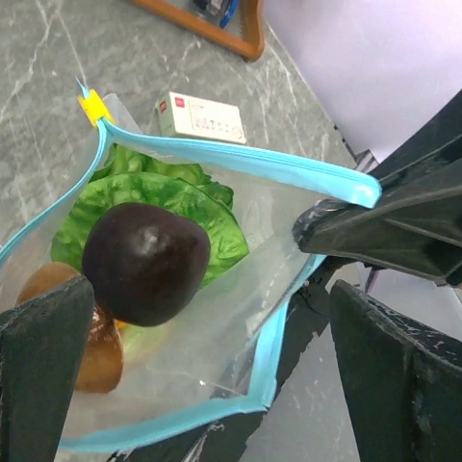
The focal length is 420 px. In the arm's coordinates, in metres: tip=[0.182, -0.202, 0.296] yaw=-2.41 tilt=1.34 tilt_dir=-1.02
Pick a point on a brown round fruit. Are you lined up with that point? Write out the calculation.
Brown round fruit: at (100, 350)
Spot straight below the gripper: (142, 306)
Offset right in the picture: about -0.005 m
Offset up in the picture: about -0.017 m
Picture right, in the arm's axes = (cos(yaw), sin(yaw)) = (cos(-2.41), sin(-2.41)) = (-0.744, -0.668)
Picture up, in the arm's axes = (-sin(yaw), cos(yaw)) = (0.668, -0.744)
Move = offset right * picture right + offset up * picture up = -0.005 * (-0.744, -0.668) + (-0.017) * (0.668, -0.744) = (-0.008, 0.016) m
Target = tip + move = (0.182, -0.202) + (-0.008, 0.016) = (0.174, -0.186) m
Distance to move = sqrt((-0.008)^2 + 0.016^2) = 0.018 m
Lined up (within 0.02 m)? 0.018 < 0.02, so yes
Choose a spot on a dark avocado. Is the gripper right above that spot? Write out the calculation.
Dark avocado: at (144, 262)
Spot straight below the gripper: (142, 306)
Offset right in the picture: about -0.006 m
Offset up in the picture: about 0.017 m
Picture right, in the arm's axes = (cos(yaw), sin(yaw)) = (cos(-2.41), sin(-2.41)) = (-0.744, -0.668)
Picture up, in the arm's axes = (-sin(yaw), cos(yaw)) = (0.668, -0.744)
Move = offset right * picture right + offset up * picture up = -0.006 * (-0.744, -0.668) + 0.017 * (0.668, -0.744) = (0.016, -0.009) m
Target = tip + move = (0.182, -0.202) + (0.016, -0.009) = (0.198, -0.211) m
Distance to move = sqrt(0.016^2 + (-0.009)^2) = 0.018 m
Lined up (within 0.02 m)? 0.018 < 0.02, so yes
